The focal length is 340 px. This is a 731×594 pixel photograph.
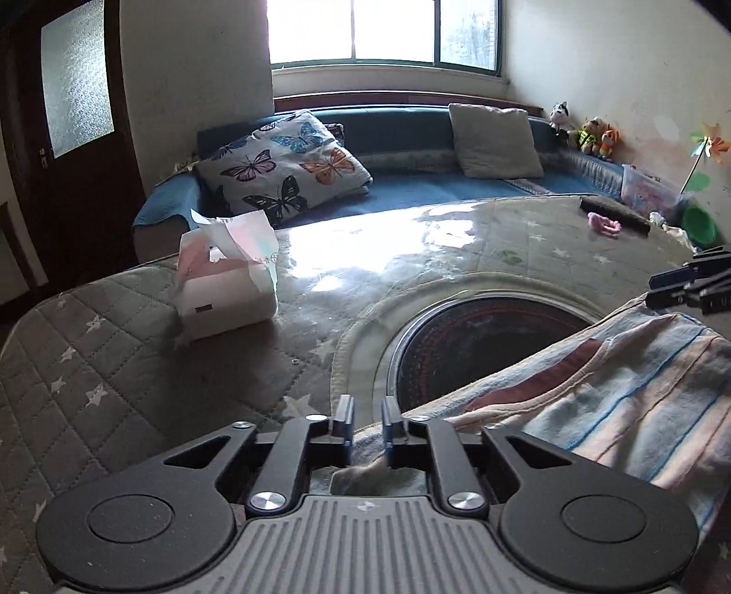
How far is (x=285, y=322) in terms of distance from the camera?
296 millimetres

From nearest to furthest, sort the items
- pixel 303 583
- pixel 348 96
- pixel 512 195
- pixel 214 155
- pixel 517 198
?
pixel 303 583 → pixel 517 198 → pixel 214 155 → pixel 512 195 → pixel 348 96

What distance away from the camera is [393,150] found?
1676 mm

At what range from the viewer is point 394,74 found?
6.655 ft

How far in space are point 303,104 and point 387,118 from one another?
53.4 cm

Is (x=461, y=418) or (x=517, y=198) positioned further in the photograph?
(x=517, y=198)

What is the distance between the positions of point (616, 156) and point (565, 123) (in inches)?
18.39

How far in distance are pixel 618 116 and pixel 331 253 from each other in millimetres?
2401

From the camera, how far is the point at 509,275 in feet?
1.157

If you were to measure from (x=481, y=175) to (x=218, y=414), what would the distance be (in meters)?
1.924

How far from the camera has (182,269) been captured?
27.6 cm

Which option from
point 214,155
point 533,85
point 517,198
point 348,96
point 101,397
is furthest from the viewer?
point 533,85

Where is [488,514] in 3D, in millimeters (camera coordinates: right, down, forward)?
(24, 38, 56)

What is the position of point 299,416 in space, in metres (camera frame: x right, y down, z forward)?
(-0.047, 0.064, 0.222)

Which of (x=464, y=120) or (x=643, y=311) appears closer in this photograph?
(x=643, y=311)

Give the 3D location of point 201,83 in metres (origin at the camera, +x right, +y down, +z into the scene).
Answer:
(-0.832, -1.192, 1.238)

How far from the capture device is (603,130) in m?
1.627

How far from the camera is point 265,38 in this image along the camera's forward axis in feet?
4.006

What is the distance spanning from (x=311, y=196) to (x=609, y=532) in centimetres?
137.9

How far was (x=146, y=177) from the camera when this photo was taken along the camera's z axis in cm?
139.5

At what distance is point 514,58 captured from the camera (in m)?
2.099

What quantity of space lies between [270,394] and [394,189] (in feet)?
4.778

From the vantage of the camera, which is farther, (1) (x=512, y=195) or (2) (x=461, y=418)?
(1) (x=512, y=195)
